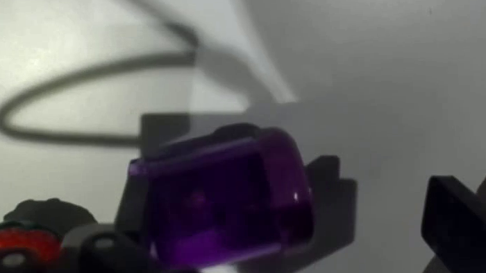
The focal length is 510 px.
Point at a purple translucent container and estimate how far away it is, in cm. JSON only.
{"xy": [228, 195], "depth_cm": 16.6}
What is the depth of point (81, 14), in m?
0.191
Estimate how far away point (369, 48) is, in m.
0.197
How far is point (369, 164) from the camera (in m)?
0.209
